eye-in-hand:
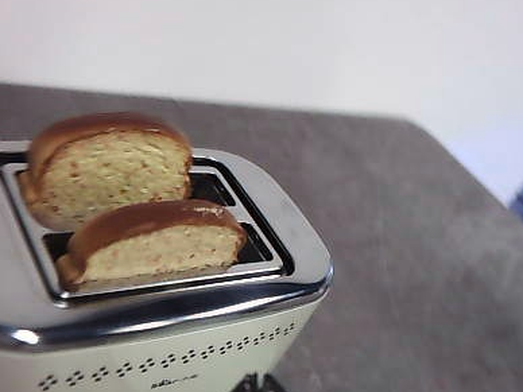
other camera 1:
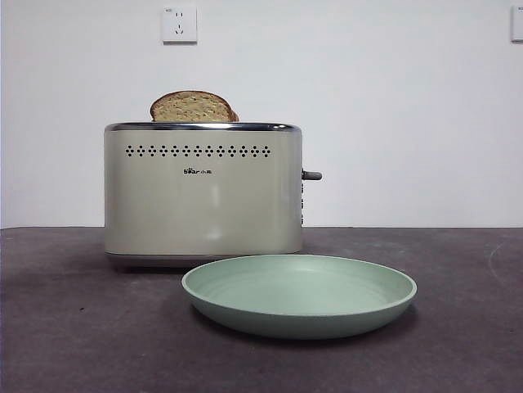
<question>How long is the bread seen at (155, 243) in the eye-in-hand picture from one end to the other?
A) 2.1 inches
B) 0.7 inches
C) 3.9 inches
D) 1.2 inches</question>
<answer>C) 3.9 inches</answer>
